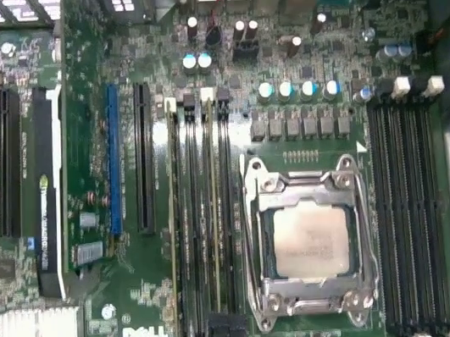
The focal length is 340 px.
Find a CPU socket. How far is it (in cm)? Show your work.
Location: (311, 261)
Endpoints: (305, 171), (314, 313)
Apparent size = √((314 - 305)² + (313 - 171)²) = 142 px
Real size ≈ 8.4 cm
Depth = focal length · real size / apparent size = 340 · 8.4 / 142 = 20.1 cm
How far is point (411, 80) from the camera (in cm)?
19.7
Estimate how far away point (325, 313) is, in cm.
19.8
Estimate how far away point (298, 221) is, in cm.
19.7
